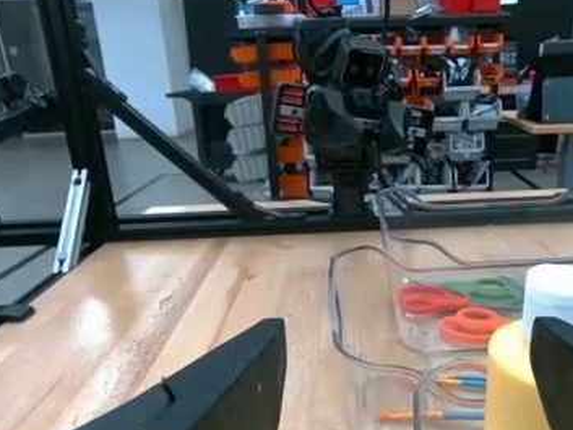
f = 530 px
<question>Is the gap between the camera and the spot at (286, 294) smaller than 100 cm? Format: JSON</question>
<answer>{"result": true}</answer>
<question>What's the camera's distance to the spot at (432, 78), in cm? Format: JSON</question>
<answer>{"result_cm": 218.9}</answer>
<question>The spot at (484, 273) and the spot at (221, 232): which is further from the camera? Format: JSON</question>
<answer>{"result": "spot at (221, 232)"}</answer>
<question>How far is the spot at (497, 227) from the spot at (221, 232), in cm? Format: JSON</question>
<answer>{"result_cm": 39.3}</answer>
<question>Is the gap between the camera and the spot at (497, 227) smaller than 50 cm? Format: JSON</question>
<answer>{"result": false}</answer>
